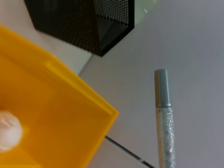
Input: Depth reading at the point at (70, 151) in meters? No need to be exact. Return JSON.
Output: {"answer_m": 0.30}
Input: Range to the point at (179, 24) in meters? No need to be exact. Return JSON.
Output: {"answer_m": 0.39}
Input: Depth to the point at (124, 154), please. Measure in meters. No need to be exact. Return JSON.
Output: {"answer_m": 0.33}
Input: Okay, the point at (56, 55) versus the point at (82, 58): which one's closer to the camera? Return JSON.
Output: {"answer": "point at (56, 55)"}
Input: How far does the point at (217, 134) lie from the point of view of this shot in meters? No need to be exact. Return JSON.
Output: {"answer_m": 0.30}
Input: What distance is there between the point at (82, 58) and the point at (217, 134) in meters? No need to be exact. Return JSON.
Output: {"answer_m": 0.25}
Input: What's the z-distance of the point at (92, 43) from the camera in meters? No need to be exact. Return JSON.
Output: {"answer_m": 0.23}
